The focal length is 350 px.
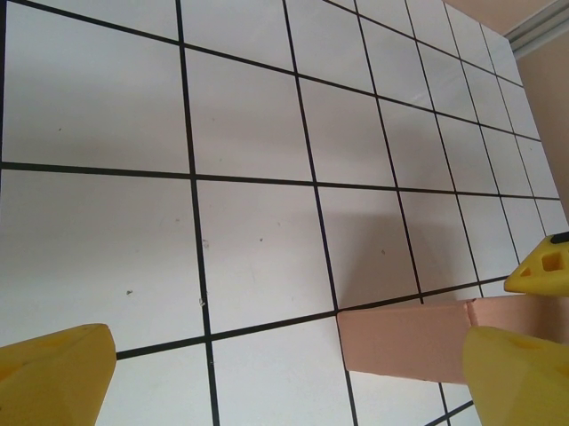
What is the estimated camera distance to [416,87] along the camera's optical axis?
0.404m

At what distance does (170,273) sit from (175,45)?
0.159 meters

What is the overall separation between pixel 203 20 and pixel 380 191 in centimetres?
20.3

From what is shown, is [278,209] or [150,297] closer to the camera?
[150,297]

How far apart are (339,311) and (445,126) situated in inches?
11.10

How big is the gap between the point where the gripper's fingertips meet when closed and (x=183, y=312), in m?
0.124

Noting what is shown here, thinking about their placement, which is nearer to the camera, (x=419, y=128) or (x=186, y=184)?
(x=186, y=184)

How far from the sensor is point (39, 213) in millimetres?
176

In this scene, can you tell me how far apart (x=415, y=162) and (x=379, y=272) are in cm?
13.6

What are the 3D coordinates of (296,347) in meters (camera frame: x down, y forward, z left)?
(0.089, 0.234, -0.009)

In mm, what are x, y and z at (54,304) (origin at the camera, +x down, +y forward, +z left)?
(44, 170, 111)

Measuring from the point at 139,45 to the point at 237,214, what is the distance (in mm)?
129

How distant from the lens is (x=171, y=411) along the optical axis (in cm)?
18.4

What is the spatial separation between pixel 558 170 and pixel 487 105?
21.7 centimetres

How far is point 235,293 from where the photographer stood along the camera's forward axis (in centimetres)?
22.1

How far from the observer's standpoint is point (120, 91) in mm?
215

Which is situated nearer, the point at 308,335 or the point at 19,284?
the point at 19,284

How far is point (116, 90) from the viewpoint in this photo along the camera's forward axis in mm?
214

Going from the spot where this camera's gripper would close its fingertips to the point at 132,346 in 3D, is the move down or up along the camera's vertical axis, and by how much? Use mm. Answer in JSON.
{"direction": "down", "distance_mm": 35}

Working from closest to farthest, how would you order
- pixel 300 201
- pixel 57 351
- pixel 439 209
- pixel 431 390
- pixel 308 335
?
1. pixel 57 351
2. pixel 308 335
3. pixel 300 201
4. pixel 431 390
5. pixel 439 209

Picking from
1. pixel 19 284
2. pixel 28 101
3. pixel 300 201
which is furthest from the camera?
pixel 300 201

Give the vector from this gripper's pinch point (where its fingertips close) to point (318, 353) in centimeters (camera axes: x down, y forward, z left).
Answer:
(6.2, 14.8, -2.3)

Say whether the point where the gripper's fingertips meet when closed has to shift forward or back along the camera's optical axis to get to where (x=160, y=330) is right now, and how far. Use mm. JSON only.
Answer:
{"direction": "forward", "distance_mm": 98}

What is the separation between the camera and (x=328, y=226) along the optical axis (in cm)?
27.7

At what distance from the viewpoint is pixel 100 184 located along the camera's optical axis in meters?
0.196

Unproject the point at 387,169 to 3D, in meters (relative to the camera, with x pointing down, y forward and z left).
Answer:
(-0.044, 0.336, -0.100)

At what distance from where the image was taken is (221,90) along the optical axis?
256mm
